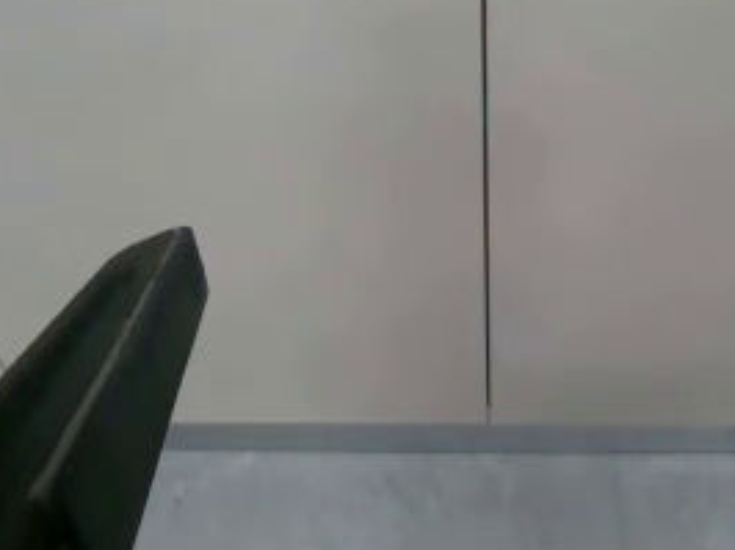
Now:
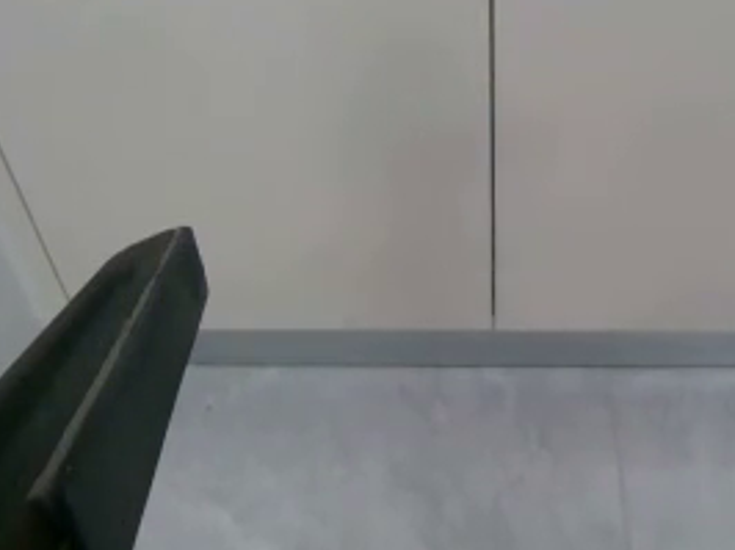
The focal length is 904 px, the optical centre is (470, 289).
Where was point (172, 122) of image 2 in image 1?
[122, 214]
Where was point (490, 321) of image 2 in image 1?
[484, 413]
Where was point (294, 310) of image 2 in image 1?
[267, 406]
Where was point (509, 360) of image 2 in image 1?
[507, 446]
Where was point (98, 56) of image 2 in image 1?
[33, 144]
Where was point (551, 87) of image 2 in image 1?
[553, 177]
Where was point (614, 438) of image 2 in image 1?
[622, 537]
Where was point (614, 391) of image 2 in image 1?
[622, 480]
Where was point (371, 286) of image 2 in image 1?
[352, 382]
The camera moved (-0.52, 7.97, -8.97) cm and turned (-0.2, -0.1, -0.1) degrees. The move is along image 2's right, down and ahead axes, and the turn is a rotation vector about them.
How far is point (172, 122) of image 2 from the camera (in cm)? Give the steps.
In image 1: (122, 214)
Lens distortion: small
Corrected for the turn = (122, 214) rotated by (0.2, 0.1, 0.1) degrees = (124, 210)
Parallax in y = 210 - 122 = 88 px
Pixels from centre = 210 - 289 = -79 px
Depth = (focal length * move down - pixels from centre * move ahead) / parallax = (904 * 7.97 - (-79) * (-8.97)) / 88 = (7204.88 - 708.63) / 88 = 6496.25 / 88 = 73.8 cm
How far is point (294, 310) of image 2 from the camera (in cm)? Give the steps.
In image 1: (267, 406)
Lens distortion: small
Corrected for the turn = (267, 406) rotated by (0.2, 0.1, 0.1) degrees = (269, 402)
Parallax in y = 402 - 310 = 92 px
Pixels from centre = 402 - 289 = 113 px
Depth = (focal length * move down - pixels from centre * move ahead) / parallax = (904 * 7.97 - 113 * (-8.97)) / 92 = (7204.88 - (-1013.61)) / 92 = 8218.49 / 92 = 89.3 cm
